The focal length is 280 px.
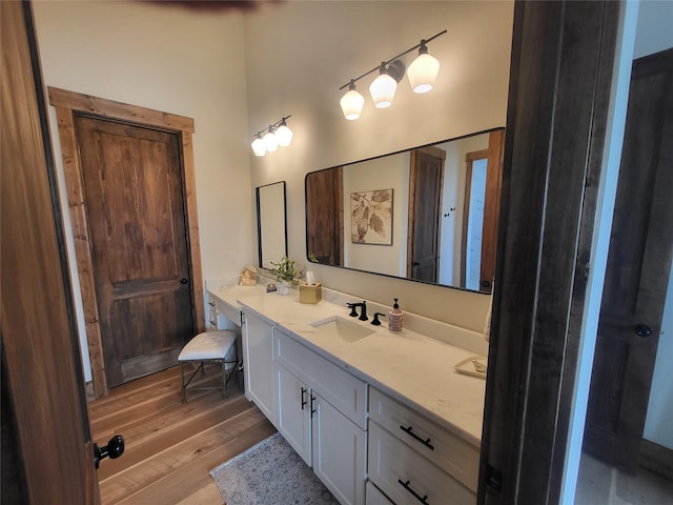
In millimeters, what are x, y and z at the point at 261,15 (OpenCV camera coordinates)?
(-668, -2106, 2471)

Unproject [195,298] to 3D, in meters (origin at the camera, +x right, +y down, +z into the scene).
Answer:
(-1.40, 0.45, 2.76)

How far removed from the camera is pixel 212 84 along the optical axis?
8.78 feet

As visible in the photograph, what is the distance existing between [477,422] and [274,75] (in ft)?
9.13

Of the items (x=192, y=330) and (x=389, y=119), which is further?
(x=192, y=330)

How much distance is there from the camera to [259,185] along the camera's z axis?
287 centimetres

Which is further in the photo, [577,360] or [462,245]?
[462,245]

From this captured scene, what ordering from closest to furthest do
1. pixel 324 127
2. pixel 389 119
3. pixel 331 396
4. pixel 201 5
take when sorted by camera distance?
1. pixel 331 396
2. pixel 389 119
3. pixel 324 127
4. pixel 201 5

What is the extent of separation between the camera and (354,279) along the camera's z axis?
76.7 inches

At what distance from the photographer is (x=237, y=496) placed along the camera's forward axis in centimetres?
149

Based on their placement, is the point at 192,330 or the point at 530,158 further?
the point at 192,330

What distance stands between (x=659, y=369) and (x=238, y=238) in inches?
118

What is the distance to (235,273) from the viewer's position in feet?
9.86

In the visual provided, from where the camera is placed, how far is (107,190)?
2.31 metres

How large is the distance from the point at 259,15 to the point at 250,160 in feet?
4.12

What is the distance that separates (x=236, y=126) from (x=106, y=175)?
122 cm

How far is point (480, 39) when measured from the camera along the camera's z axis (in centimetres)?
119

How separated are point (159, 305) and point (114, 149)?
1412 millimetres

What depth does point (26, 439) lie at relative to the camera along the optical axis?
1.10 ft

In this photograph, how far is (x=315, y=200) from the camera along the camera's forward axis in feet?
7.15

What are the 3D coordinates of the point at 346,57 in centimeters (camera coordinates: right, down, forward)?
(6, -126, 179)

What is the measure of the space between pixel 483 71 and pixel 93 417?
3311 millimetres

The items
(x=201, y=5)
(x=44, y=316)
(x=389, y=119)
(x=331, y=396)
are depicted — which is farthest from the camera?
(x=201, y=5)
